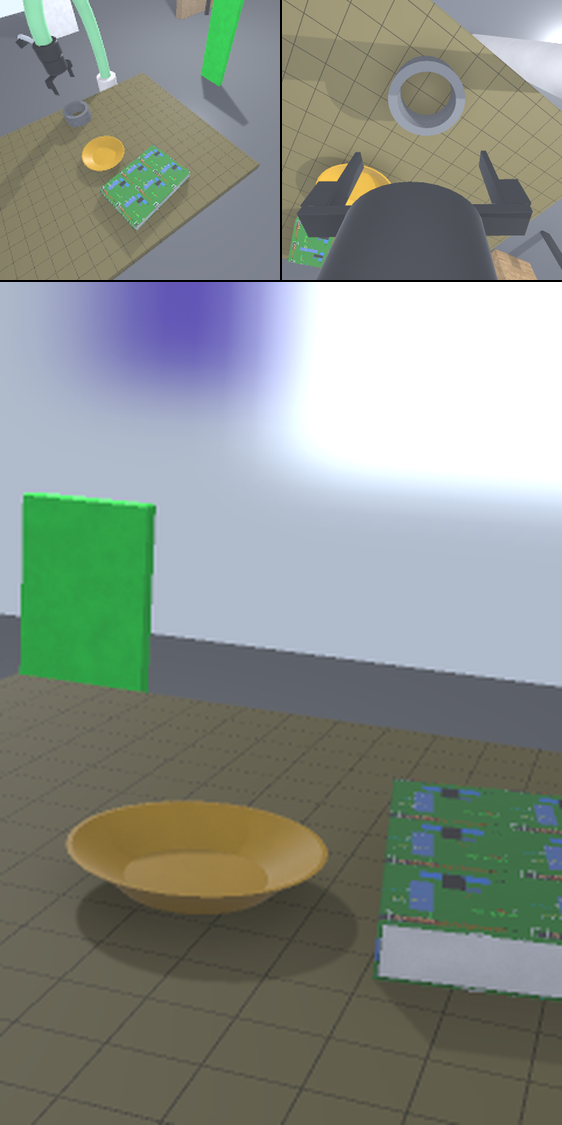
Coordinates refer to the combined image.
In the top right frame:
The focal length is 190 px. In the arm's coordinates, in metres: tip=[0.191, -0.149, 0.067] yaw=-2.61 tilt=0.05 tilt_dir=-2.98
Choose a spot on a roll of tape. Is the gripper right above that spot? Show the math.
Roll of tape: at (428, 120)
Spot straight below the gripper: (420, 95)
Offset right in the picture ≈ 0.009 m
Offset up in the picture ≈ -0.032 m
Picture right, in the arm's axes = (cos(yaw), sin(yaw)) = (cos(-2.61), sin(-2.61)) = (-0.862, -0.507)
Picture up, in the arm's axes = (-sin(yaw), cos(yaw)) = (0.507, -0.862)
Move = offset right · picture right + offset up · picture up = 0.009 · (-0.862, -0.507) + (-0.032) · (0.507, -0.862) = (-0.024, 0.023) m
Goal = tip + move = (0.191, -0.149) + (-0.024, 0.023) = (0.167, -0.126) m
Distance to move = √((-0.024)² + 0.023²) = 0.033 m
Lined up (within 0.02 m)? 0.033 ≥ 0.02, so no
